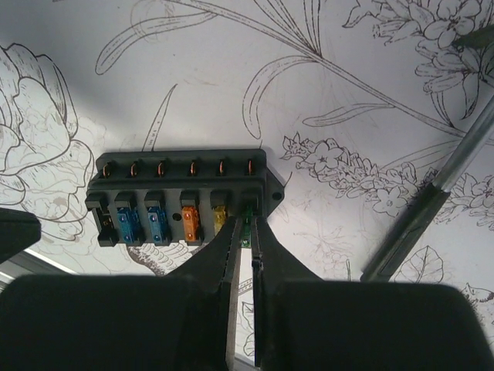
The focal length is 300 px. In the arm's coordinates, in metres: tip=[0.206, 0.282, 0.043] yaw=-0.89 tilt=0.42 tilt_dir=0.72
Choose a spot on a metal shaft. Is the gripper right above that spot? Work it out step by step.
Metal shaft: at (481, 131)
Spot straight below the gripper: (238, 221)
Error right in the picture ≈ 0.121 m
Error up in the picture ≈ 0.041 m
Picture right, in the arm's axes = (cos(yaw), sin(yaw)) = (cos(-0.89), sin(-0.89)) = (0.629, -0.777)
Picture up, in the arm's axes = (-sin(yaw), cos(yaw)) = (0.777, 0.629)
Move = error right · picture right + error up · picture up = 0.121 · (0.629, -0.777) + 0.041 · (0.777, 0.629) = (0.108, -0.068) m
New position = tip + move = (0.206, 0.282) + (0.108, -0.068) = (0.314, 0.214) m
Length of the move = √(0.108² + (-0.068)²) = 0.128 m
Lined up (within 0.02 m)? 0.128 ≥ 0.02, so no
